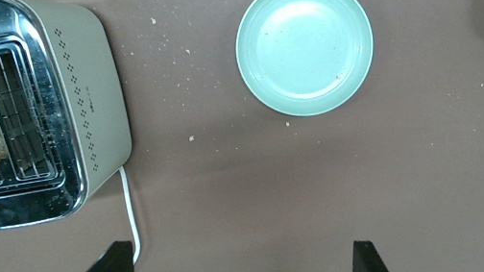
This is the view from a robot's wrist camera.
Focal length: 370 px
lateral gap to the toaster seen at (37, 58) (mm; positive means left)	+225
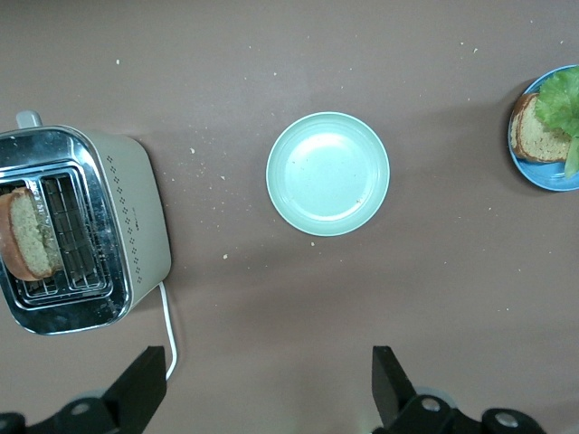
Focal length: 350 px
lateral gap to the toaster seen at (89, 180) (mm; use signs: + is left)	+225
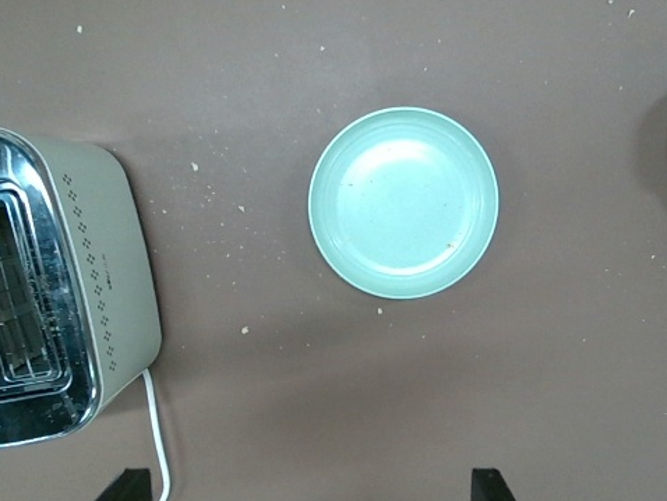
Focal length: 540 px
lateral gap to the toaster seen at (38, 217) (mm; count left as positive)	+222
